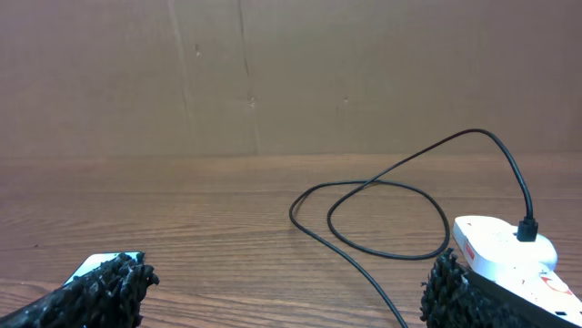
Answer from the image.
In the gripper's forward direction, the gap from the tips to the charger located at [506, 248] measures 15 cm.
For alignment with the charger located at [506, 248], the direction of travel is right.
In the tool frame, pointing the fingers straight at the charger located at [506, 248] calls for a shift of 20 cm right and 12 cm down.
